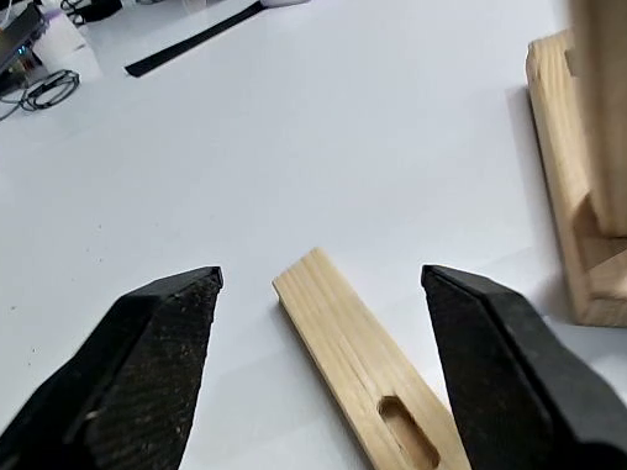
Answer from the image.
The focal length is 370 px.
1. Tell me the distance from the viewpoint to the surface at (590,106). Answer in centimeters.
12.2cm.
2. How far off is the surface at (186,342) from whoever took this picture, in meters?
0.080m.
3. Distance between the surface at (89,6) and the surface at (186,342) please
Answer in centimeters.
107.2cm.
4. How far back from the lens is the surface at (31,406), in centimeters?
5.3cm.
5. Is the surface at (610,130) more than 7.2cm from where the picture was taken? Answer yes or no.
Yes.
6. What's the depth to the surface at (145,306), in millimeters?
69mm.
